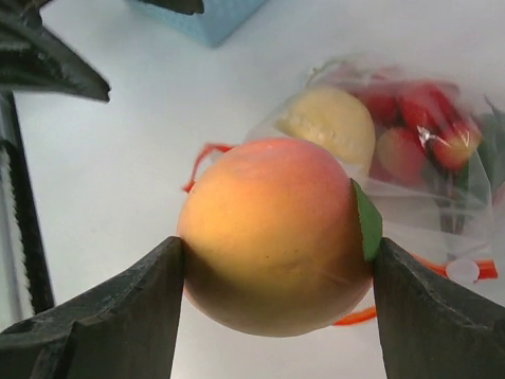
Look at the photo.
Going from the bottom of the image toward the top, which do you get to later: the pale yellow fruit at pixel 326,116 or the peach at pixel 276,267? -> The pale yellow fruit.
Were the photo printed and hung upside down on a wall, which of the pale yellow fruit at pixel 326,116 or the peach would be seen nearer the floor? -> The pale yellow fruit.
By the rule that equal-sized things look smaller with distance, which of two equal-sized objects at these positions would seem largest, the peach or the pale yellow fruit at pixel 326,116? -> The peach.
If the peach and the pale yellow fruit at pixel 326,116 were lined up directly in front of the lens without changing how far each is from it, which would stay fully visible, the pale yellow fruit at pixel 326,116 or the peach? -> The peach.
